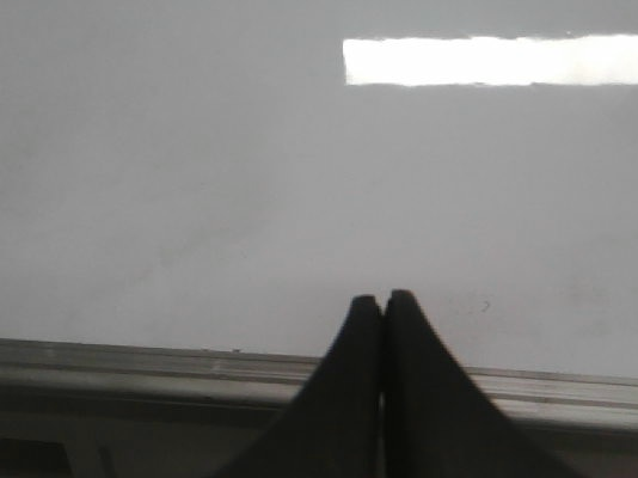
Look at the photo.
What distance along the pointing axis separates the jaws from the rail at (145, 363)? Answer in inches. 4.4
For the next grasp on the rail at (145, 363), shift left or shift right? left
